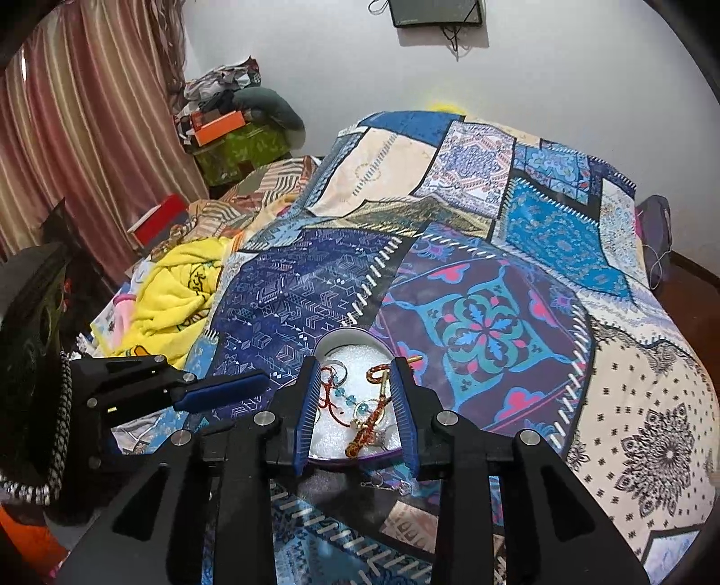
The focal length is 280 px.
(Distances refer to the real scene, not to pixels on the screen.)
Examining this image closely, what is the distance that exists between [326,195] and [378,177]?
0.116 meters

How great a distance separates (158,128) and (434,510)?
2.098 meters

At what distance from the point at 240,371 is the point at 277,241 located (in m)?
0.210

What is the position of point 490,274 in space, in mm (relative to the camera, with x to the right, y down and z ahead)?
(130, -22, 237)

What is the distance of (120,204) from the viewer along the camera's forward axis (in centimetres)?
121.1

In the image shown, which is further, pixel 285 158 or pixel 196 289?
pixel 285 158

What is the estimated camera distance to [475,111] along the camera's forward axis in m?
1.007

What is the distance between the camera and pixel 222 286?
0.386m

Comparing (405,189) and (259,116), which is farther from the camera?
(259,116)

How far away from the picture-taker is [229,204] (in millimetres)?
897

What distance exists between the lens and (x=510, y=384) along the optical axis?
0.585 ft

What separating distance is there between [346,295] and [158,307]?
40.1cm

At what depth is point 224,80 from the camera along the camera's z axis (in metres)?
1.120

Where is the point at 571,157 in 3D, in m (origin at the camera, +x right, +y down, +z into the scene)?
(0.526, -0.336, 0.442)

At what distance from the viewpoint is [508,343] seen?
0.636ft

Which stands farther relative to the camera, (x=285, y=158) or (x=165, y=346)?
(x=285, y=158)

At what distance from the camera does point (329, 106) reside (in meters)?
1.318
